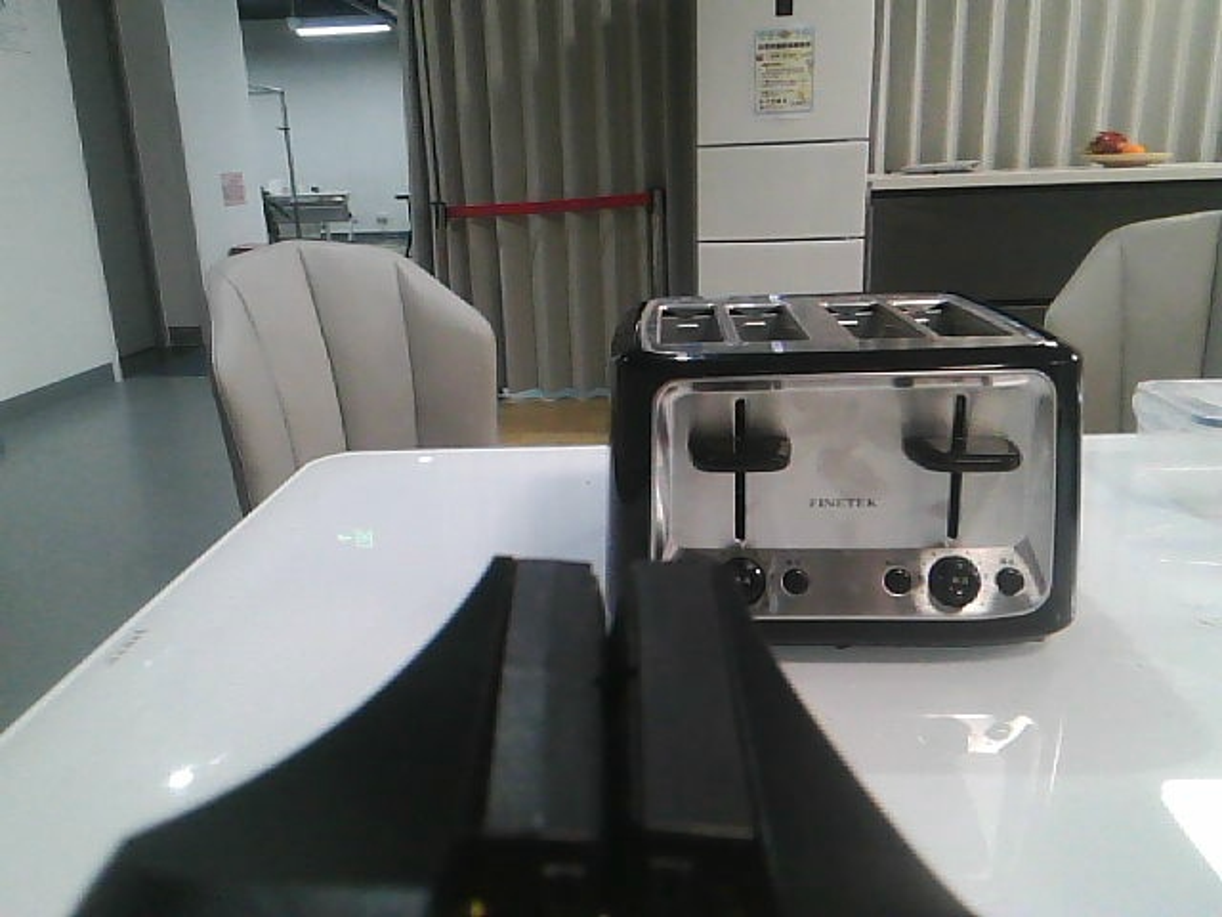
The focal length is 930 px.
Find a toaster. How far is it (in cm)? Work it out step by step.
Location: (867, 453)
Edge pixels: (611, 469), (1077, 469)
Apparent size = 1077 − 611 = 466 px
Actual size ≈ 24.8 cm
Depth = focal length × actual size ÷ apparent size = 930 × 24.8 ÷ 466 = 49.5 cm
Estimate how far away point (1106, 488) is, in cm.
78.1
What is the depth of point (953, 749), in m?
0.445
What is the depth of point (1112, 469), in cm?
82.6
